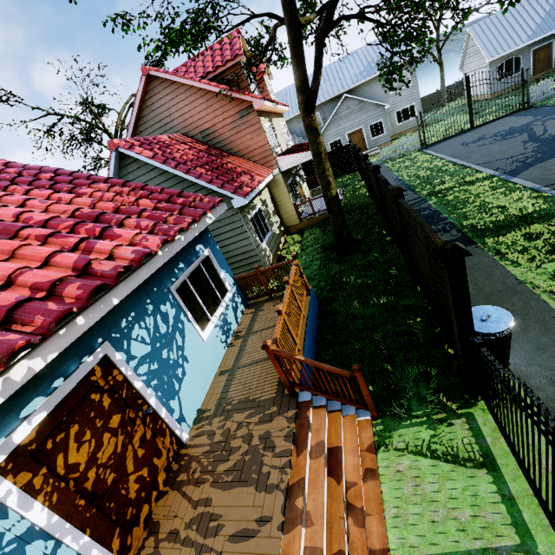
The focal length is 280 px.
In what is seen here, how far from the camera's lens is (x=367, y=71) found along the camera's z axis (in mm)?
27469

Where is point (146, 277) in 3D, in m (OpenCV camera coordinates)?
(-1.94, -0.01, 4.10)

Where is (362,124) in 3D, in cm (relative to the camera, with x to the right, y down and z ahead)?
(818, -1481, 2684)

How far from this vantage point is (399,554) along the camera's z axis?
10.3 ft

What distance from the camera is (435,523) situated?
325cm

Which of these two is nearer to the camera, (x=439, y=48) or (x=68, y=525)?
(x=68, y=525)

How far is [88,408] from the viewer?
3.52 m

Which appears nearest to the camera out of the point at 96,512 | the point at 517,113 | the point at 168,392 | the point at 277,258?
the point at 96,512

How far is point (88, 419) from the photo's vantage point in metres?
3.48

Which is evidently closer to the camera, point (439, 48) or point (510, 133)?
point (510, 133)

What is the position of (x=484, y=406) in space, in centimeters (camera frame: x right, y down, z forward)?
(307, 191, 412)

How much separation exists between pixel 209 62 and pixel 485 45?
2825 cm

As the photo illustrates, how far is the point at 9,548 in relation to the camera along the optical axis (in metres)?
2.55

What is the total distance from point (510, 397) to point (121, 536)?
4.86 metres

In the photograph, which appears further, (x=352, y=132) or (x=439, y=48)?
(x=439, y=48)

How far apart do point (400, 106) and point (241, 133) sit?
75.0 ft

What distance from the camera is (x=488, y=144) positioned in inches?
618

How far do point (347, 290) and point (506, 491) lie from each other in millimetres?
5349

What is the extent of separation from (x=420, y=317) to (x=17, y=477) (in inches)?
264

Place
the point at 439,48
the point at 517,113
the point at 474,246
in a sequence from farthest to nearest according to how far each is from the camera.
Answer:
1. the point at 439,48
2. the point at 517,113
3. the point at 474,246

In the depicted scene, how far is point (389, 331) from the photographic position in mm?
5945

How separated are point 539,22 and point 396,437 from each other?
125ft

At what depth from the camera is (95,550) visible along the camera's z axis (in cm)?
312
